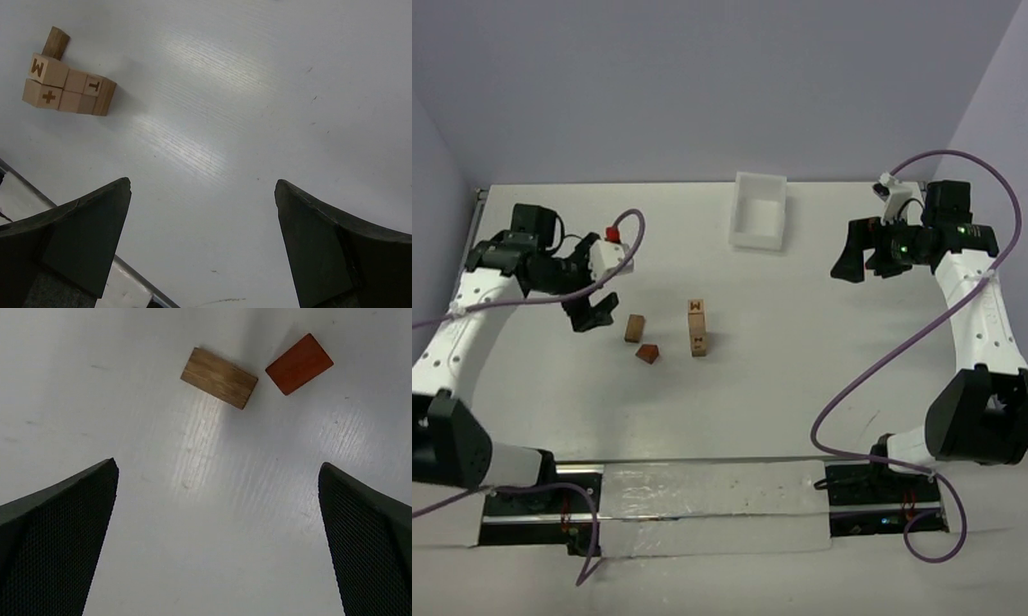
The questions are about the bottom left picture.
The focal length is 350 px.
Q: Ignore everything else; how wide is the reddish-brown block near (300,363) (inches)? Number only.
A: 1.2
Q: Estimate how far the tan block near (220,379) lies from the reddish-brown block near (300,363) in the physical scene. Use inches. Number only.
A: 2.6
Q: What is the depth value of the reddish-brown block near (300,363) (inches)? Number only.
A: 10.8
